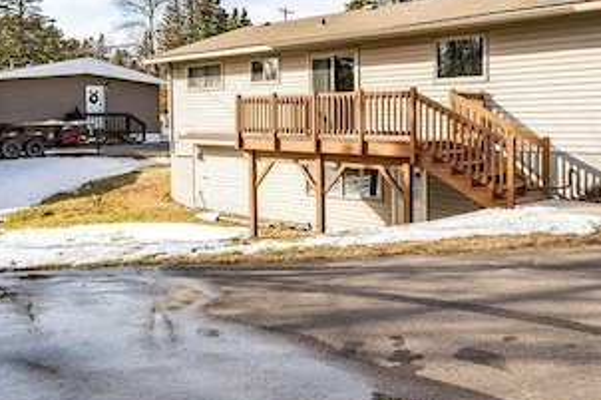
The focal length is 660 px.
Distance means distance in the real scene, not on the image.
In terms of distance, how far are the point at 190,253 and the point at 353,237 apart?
2.43 metres

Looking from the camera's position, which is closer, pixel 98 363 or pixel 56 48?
pixel 98 363

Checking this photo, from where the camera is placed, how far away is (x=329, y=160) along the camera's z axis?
1448 centimetres

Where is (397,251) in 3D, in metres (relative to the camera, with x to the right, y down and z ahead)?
(1.26, 0.65, 8.78)

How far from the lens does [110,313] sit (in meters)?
6.47

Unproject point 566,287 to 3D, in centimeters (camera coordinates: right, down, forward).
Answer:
(246, 79, 624)

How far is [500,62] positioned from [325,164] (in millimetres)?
4521

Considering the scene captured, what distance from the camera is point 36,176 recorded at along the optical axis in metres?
24.0

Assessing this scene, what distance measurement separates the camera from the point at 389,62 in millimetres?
16195

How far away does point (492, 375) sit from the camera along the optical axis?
14.2 ft

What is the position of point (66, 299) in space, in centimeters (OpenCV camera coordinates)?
(-247, 102, 726)

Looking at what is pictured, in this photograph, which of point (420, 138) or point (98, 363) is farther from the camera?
point (420, 138)

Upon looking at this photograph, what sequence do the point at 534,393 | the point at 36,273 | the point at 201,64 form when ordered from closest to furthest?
the point at 534,393, the point at 36,273, the point at 201,64

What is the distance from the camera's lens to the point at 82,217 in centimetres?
1890

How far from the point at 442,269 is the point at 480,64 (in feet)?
27.6

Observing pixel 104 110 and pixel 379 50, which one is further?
pixel 104 110

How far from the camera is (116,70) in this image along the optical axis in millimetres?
35603

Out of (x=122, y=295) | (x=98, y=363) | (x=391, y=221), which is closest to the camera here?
(x=98, y=363)

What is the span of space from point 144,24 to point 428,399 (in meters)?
59.5

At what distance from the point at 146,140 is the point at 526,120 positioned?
2632 centimetres

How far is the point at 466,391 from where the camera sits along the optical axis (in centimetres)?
411

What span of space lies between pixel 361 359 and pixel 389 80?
40.3ft

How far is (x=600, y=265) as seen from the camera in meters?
7.08
